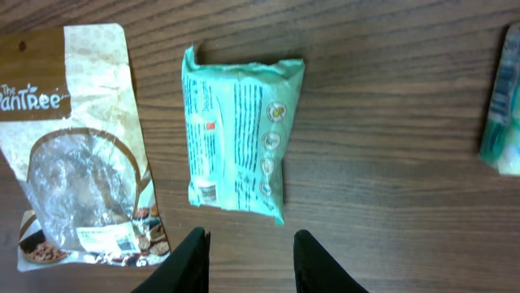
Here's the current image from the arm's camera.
| length estimate for the white barcode sticker at (112, 238) | 5.1 cm. |
| distance camera to the teal packet at (242, 96) | 15.4 cm. |
| the white barcode sticker at (112, 238) vs the snack bag at (73, 143) nearer camera | The snack bag. |
